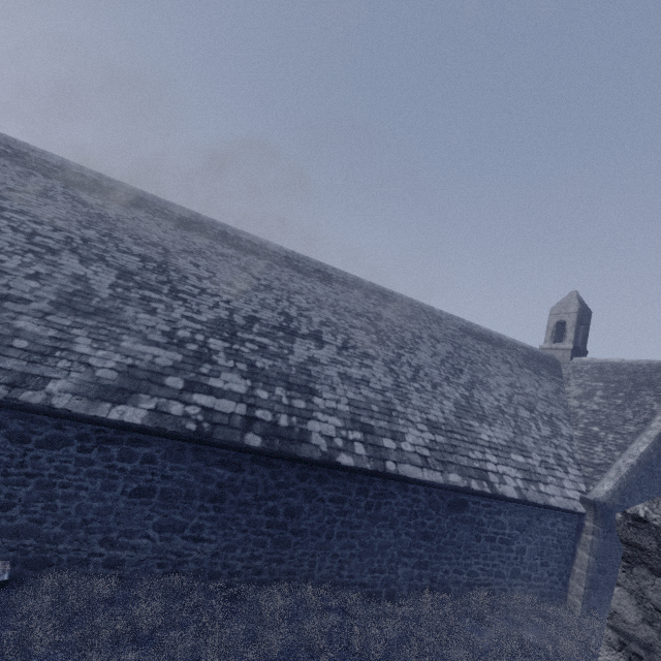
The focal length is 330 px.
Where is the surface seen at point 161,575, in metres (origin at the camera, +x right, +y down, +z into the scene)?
(-3.01, 4.37, 5.89)

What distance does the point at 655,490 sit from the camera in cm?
1042

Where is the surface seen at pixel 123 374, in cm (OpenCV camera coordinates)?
(-392, 83, 625)

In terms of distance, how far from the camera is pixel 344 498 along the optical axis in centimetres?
713

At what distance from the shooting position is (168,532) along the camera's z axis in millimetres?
5953

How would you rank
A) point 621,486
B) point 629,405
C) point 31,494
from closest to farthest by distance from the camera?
point 31,494, point 621,486, point 629,405

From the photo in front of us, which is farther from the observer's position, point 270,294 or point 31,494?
point 270,294

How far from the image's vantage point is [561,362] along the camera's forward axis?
59.4ft

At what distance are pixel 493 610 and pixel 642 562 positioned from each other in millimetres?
7070

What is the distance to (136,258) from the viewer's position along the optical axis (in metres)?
9.18

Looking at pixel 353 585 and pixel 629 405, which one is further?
pixel 629 405

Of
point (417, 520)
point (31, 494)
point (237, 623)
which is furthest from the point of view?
point (417, 520)

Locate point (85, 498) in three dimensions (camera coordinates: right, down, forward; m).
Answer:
(-4.11, 2.81, 5.54)

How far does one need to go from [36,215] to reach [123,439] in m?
7.00

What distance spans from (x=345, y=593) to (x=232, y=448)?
3826 mm

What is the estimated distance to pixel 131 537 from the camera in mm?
5750

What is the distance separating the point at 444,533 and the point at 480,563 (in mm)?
1449

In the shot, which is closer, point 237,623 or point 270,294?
point 237,623

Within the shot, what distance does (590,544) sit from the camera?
9172mm

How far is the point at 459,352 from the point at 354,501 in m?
8.35

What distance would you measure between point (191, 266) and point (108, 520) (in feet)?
22.3

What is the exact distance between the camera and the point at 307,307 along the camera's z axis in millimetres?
11109

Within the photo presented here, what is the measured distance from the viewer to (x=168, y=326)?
25.2ft
